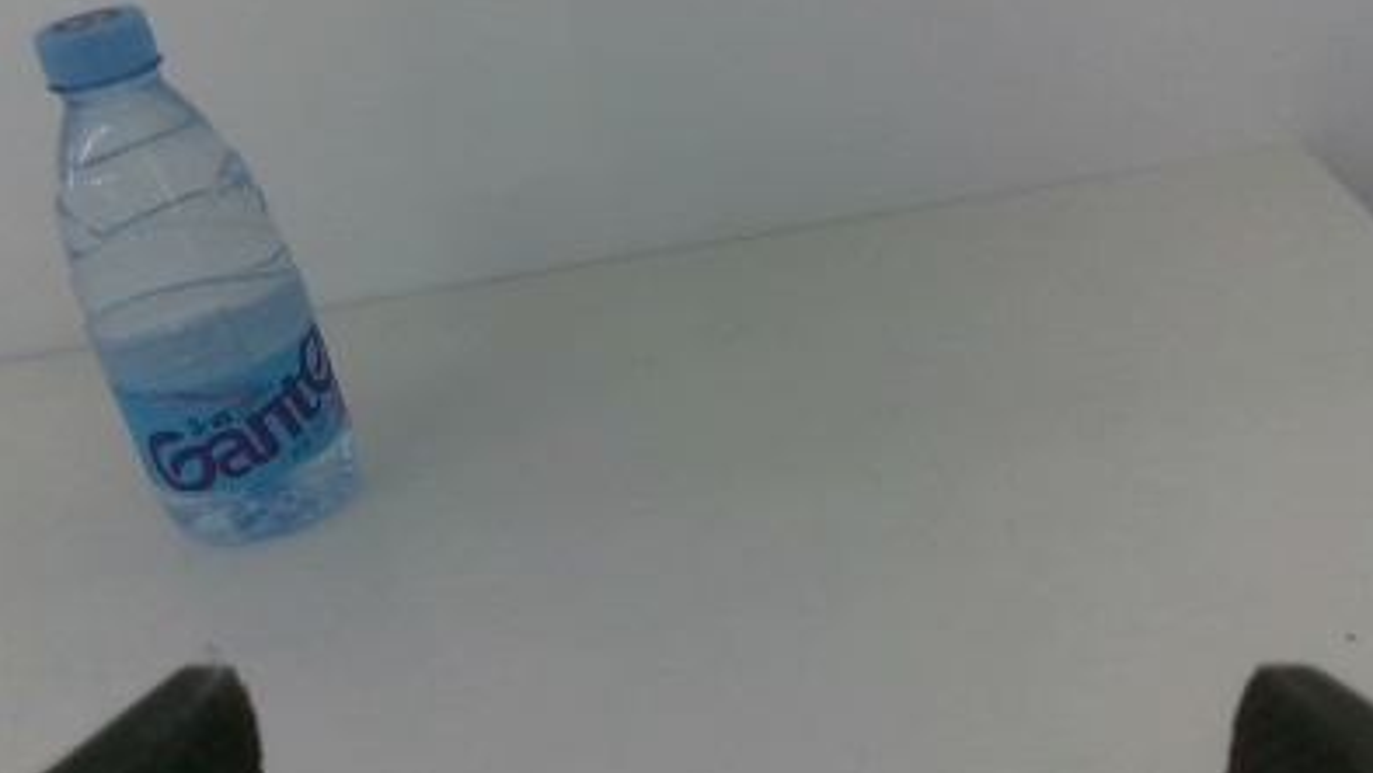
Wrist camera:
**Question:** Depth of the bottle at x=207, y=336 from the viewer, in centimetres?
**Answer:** 47.1 centimetres.

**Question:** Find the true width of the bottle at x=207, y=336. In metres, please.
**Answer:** 0.062 metres.

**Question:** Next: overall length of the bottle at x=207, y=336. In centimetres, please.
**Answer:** 16.9 centimetres.

